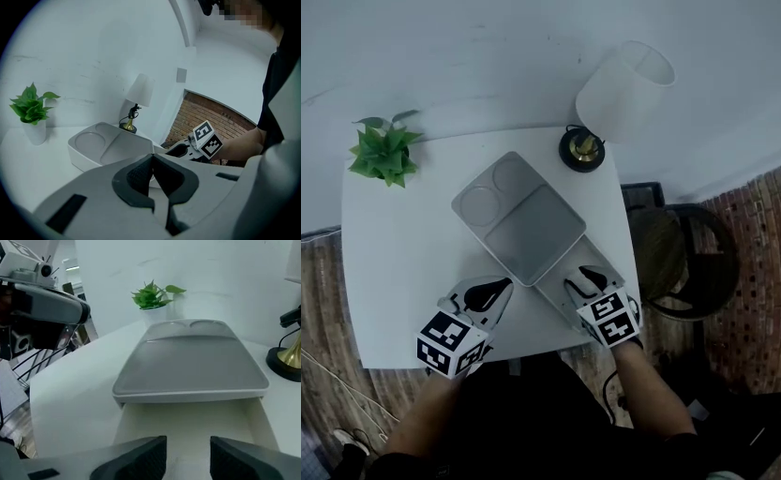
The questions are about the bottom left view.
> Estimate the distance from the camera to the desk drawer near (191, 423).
0.188 m
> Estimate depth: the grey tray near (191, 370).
0.164 m
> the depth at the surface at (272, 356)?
0.236 m
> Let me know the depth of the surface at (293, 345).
0.190 m
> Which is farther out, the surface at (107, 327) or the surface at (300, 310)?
the surface at (107, 327)
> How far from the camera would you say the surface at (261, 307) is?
0.290 m
